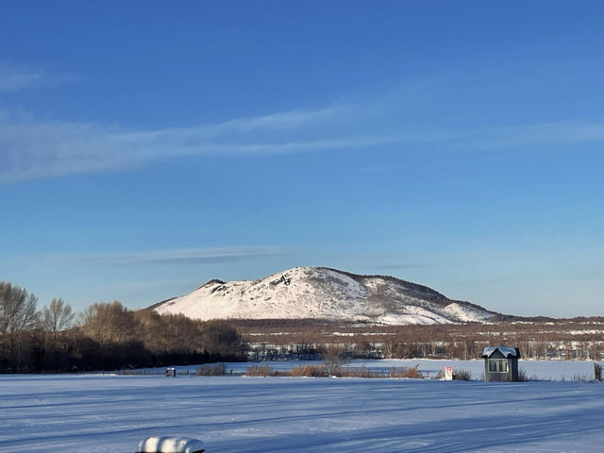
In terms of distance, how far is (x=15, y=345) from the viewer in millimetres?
68562

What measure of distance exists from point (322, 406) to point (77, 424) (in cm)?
800

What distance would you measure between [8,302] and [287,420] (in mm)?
64562

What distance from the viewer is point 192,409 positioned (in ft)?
72.4

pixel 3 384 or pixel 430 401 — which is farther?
pixel 3 384

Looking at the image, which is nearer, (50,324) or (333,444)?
(333,444)

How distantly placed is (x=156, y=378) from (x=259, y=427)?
94.7 feet

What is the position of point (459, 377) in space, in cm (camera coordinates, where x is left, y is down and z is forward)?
(-900, 862, 4134)

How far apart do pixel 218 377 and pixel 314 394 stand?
16921 mm

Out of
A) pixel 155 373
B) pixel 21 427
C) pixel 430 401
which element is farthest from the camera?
pixel 155 373

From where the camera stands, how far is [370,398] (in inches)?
1037

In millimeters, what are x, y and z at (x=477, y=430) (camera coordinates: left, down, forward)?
(-4066, 4746, 16766)

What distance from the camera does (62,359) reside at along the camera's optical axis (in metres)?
70.6

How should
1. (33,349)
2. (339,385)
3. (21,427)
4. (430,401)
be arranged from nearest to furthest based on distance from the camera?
(21,427)
(430,401)
(339,385)
(33,349)

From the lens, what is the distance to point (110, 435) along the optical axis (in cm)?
1572

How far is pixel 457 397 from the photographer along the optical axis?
88.3 feet

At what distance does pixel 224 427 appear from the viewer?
17.2 metres

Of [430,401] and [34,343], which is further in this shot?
[34,343]

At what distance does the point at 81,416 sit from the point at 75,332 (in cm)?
6264

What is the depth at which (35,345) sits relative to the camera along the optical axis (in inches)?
2778

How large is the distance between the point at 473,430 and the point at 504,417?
353 cm

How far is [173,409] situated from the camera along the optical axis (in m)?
22.1

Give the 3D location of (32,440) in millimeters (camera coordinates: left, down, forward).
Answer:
(5594, 4438, 14984)
